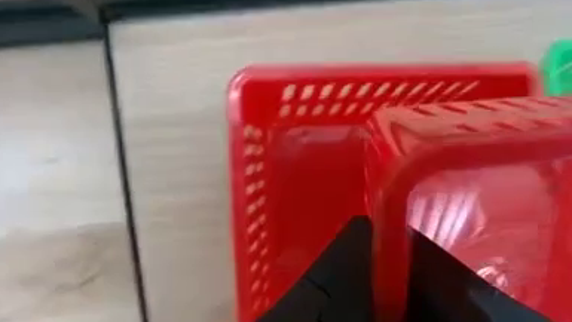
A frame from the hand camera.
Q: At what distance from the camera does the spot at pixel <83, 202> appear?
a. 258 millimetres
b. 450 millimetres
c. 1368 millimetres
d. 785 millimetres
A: a. 258 millimetres
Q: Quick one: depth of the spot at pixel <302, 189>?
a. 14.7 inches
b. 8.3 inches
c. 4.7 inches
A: b. 8.3 inches
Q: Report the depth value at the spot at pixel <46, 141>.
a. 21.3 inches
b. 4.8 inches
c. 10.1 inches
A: c. 10.1 inches
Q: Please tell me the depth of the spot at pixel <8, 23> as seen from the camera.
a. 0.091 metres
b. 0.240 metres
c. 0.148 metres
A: b. 0.240 metres
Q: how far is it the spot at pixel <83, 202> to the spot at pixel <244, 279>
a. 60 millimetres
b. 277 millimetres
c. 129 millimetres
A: c. 129 millimetres
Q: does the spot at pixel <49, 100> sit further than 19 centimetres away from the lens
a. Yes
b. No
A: a. Yes
